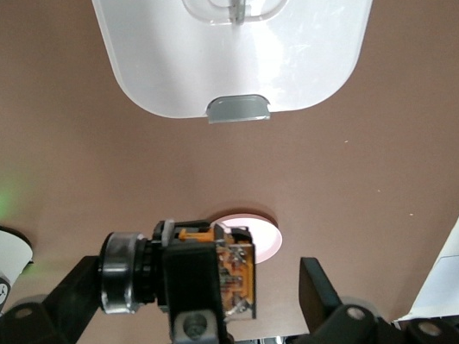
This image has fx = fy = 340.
Question: how to center the jaws on the orange switch at column 238, row 270? left or right, up or down, how much
Answer: Needs 18 mm to the right and 6 mm up to point at the orange switch at column 238, row 270.

